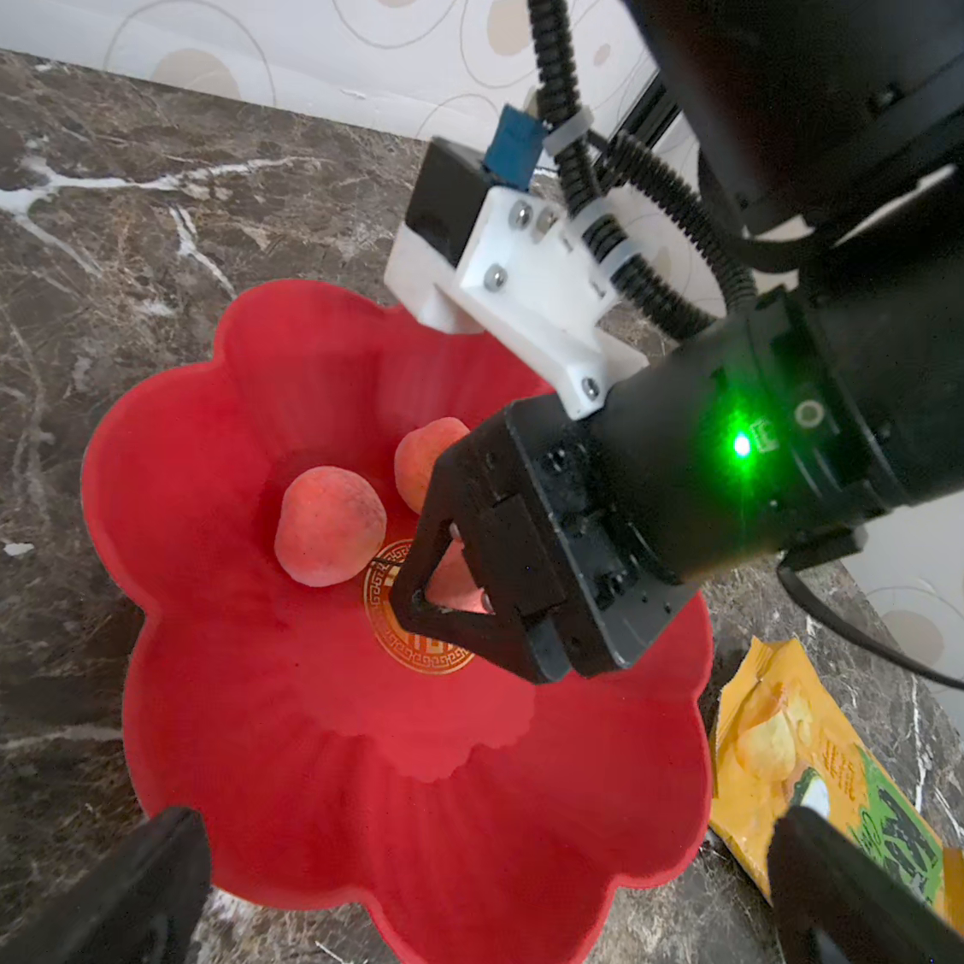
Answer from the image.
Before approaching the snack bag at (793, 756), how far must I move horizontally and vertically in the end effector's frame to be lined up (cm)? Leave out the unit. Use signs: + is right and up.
(+16.6, -16.3)

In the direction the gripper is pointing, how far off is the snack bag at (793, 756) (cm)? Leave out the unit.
15.9

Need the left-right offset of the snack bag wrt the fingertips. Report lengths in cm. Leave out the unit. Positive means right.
+16.6

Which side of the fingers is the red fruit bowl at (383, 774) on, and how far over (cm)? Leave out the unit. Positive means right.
-3.7

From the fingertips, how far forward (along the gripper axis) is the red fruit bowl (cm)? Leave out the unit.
8.2

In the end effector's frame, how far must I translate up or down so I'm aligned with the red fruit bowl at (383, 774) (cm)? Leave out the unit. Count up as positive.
-8.4

